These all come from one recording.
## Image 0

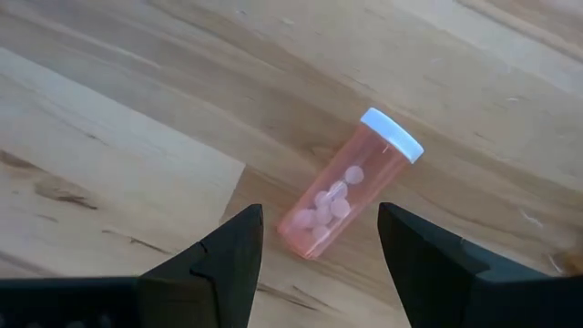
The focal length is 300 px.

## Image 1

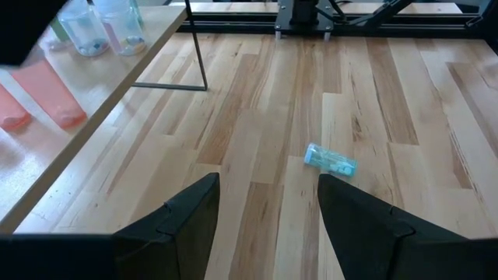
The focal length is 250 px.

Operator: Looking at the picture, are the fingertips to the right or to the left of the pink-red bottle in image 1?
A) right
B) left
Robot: A)
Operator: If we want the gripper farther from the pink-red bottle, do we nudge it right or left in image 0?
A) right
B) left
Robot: B)
